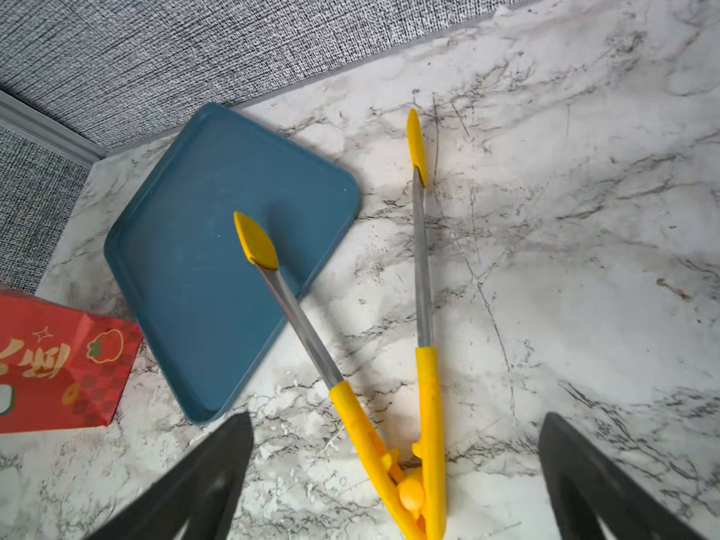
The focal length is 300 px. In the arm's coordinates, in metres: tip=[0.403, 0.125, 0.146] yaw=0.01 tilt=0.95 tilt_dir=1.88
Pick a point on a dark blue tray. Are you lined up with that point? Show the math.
Dark blue tray: at (203, 304)
Where the gripper would land if lowered straight down: (469, 421)
Offset right in the picture ≈ -0.284 m
Offset up in the picture ≈ 0.104 m
Picture right, in the arm's axes = (cos(yaw), sin(yaw)) = (cos(0.01), sin(0.01)) = (1.000, 0.010)
Picture up, in the arm's axes = (-sin(yaw), cos(yaw)) = (-0.010, 1.000)
Move = offset right × picture right + offset up × picture up = -0.284 × (1.000, 0.010) + 0.104 × (-0.010, 1.000) = (-0.285, 0.101) m
Target = tip + move = (0.403, 0.125) + (-0.285, 0.101) = (0.118, 0.226) m
Distance to move = √((-0.285)² + 0.101²) = 0.302 m
Lined up (within 0.02 m)? 0.302 ≥ 0.02, so no
